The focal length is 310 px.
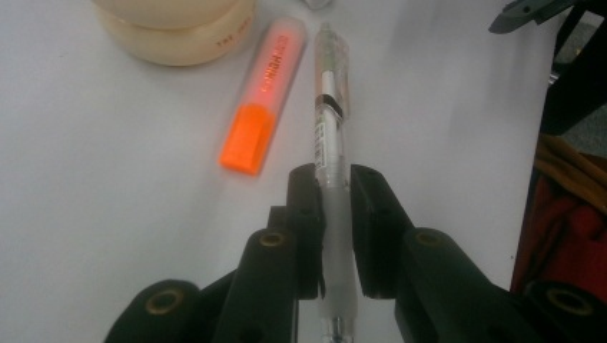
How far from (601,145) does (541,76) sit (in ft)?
3.26

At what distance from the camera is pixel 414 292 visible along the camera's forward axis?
2.48 inches

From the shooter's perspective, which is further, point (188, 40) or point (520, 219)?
point (520, 219)

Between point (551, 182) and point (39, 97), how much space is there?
443 mm

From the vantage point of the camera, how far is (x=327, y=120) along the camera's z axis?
9.8cm

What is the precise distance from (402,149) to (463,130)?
0.167 ft

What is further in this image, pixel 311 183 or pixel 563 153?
pixel 563 153

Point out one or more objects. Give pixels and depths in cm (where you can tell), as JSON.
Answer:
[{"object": "orange highlighter", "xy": [266, 93], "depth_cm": 19.6}, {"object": "see-through plastic pen", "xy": [331, 129]}]

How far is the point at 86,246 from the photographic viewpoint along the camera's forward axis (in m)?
0.17

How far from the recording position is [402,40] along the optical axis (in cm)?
24.3

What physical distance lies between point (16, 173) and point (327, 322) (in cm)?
19.4

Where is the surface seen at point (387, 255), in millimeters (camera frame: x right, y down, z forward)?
(20, 20, 74)

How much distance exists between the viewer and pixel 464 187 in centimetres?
20.8

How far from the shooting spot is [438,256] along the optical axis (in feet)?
0.21

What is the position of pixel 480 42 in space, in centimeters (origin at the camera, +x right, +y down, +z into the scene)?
(14.7, -10.7, 25.4)

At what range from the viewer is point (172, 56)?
0.626ft

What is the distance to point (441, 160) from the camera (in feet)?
0.70

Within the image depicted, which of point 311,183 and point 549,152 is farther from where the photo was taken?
point 549,152
